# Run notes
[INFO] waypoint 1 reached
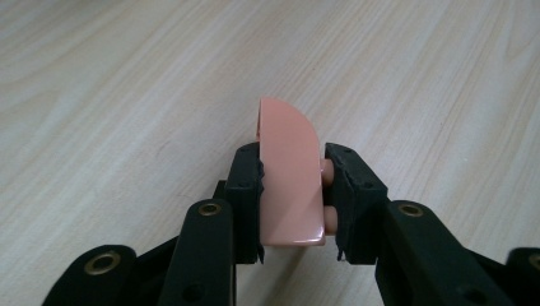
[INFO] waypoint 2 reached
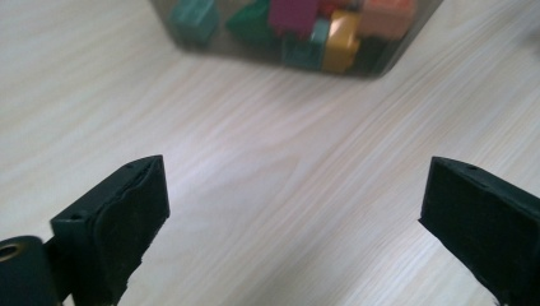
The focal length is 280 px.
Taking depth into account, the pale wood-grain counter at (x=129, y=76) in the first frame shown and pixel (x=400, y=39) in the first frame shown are 145 mm apart.
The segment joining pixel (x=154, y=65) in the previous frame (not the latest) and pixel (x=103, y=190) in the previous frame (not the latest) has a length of 64 mm.
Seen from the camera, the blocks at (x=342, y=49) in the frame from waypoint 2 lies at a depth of 202 mm.
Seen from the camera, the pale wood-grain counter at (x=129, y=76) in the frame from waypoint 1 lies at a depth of 134 mm.
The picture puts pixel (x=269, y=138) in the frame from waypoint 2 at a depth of 206 mm.
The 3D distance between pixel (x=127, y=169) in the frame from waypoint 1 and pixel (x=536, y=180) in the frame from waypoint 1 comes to 187 mm.
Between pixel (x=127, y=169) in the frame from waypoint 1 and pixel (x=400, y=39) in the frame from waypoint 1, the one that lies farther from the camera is pixel (x=400, y=39) in the frame from waypoint 1.
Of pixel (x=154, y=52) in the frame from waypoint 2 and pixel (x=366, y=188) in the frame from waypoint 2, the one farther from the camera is pixel (x=154, y=52) in the frame from waypoint 2.
